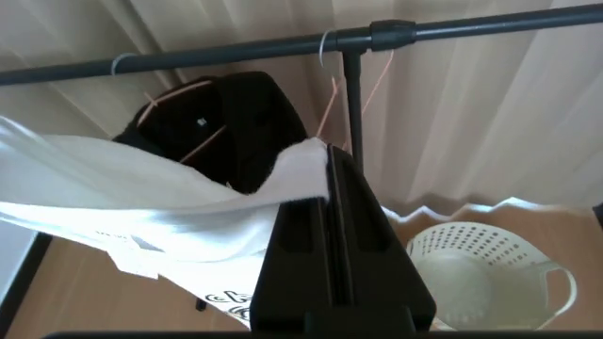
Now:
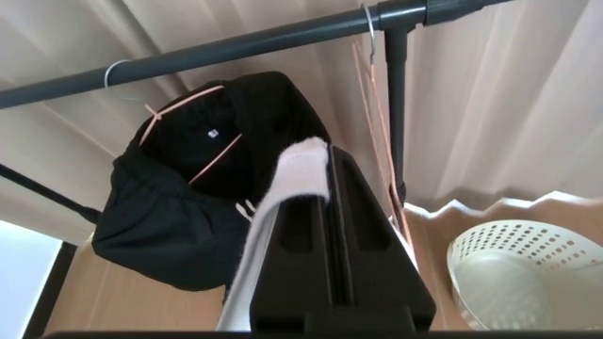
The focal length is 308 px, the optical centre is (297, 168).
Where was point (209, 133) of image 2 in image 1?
[198, 121]
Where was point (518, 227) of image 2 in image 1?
[474, 229]
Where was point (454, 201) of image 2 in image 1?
[424, 206]
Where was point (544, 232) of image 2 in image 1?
[495, 235]
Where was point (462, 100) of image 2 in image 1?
[427, 111]
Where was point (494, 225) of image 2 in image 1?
[452, 226]
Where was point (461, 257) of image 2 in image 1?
[423, 254]
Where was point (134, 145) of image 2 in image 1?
[132, 126]
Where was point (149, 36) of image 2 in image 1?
[152, 31]
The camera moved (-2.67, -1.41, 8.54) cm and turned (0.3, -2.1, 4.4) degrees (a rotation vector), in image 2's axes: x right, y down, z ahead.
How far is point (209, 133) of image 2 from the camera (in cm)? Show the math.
In image 1: (198, 121)
Lens distortion: small
Without the rotation = (198, 121) rotated by (-0.3, 2.1, -4.4) degrees = (207, 130)
Disparity in y = 130 − 133 = -3 px, too small to triangulate
Depth by eye ≈ 51.8 cm
